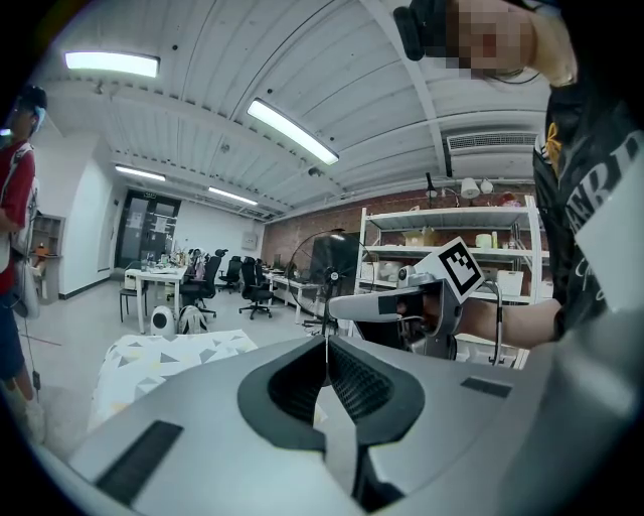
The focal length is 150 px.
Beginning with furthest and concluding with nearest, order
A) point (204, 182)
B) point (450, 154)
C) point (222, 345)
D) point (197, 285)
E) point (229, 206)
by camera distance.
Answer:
point (229, 206), point (204, 182), point (197, 285), point (450, 154), point (222, 345)

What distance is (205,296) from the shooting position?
211.4cm

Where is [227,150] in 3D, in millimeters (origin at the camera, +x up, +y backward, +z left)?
(1928, -2072, 1705)

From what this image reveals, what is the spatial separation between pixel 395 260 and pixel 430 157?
1.72 metres

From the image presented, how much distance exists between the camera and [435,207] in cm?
200.4

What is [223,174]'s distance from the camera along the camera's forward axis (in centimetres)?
286.4

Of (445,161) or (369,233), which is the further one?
(369,233)

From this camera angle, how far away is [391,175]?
2.51 m

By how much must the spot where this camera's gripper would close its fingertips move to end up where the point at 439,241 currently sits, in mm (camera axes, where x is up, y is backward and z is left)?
(312, -1708, -1582)

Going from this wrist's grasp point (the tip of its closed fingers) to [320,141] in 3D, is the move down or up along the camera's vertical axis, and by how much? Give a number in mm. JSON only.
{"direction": "up", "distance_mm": 1463}

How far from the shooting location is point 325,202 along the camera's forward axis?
135.33 inches

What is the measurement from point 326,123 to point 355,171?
1162 mm

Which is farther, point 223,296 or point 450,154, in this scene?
point 223,296

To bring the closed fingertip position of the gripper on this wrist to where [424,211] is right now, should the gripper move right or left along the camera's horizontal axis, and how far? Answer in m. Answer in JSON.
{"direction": "right", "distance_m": 1.150}

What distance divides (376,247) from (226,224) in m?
4.92

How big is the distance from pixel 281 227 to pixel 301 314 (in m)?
2.97

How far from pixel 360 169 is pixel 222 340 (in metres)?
3.02

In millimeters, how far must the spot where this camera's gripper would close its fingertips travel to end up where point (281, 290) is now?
4401

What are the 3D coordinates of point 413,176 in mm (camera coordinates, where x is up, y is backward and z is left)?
(1540, -2382, -1633)

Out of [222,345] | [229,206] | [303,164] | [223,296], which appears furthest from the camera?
[229,206]

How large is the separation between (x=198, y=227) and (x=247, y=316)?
11.654 ft

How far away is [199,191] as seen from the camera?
10.837ft

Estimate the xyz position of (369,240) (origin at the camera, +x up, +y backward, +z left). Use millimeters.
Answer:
(341, -2568, -782)

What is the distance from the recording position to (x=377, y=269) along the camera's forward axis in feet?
5.99

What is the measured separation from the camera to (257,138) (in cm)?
177.8

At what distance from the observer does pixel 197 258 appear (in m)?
2.83

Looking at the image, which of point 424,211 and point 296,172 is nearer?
point 424,211
